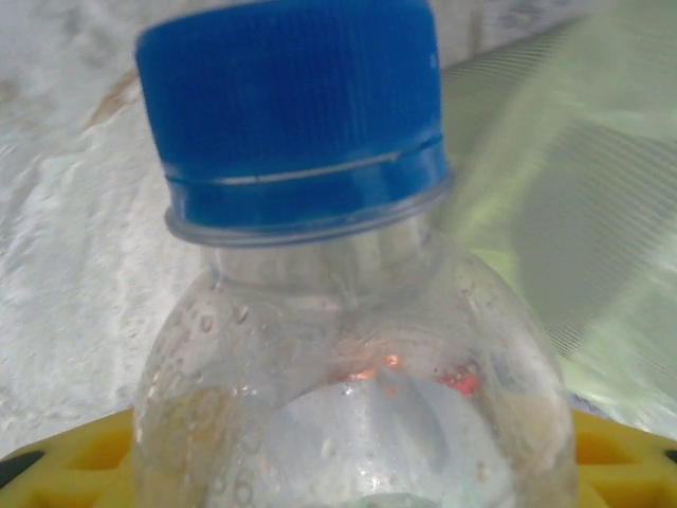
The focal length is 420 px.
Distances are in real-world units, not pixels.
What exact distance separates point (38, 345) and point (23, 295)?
29 mm

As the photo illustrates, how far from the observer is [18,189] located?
0.722ft

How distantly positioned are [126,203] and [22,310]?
0.081 m

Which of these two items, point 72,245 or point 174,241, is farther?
point 174,241

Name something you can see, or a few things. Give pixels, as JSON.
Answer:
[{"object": "clear blue-capped bottle", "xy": [350, 318]}]

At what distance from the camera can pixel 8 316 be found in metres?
0.221

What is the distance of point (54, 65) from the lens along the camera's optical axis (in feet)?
0.745

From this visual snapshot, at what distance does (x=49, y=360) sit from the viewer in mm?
234

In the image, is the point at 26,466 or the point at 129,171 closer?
the point at 26,466

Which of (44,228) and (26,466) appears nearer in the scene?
(26,466)

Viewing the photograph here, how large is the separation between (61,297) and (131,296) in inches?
1.48

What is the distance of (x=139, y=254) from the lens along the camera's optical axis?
0.864 ft

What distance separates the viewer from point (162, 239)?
0.272m

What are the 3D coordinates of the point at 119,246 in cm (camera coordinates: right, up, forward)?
(-13.9, 0.5, 25.5)

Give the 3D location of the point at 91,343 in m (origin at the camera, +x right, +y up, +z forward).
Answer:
(-0.152, -0.054, 0.248)

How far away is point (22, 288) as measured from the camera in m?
0.224

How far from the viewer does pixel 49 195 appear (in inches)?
9.02

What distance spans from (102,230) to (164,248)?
0.039 m
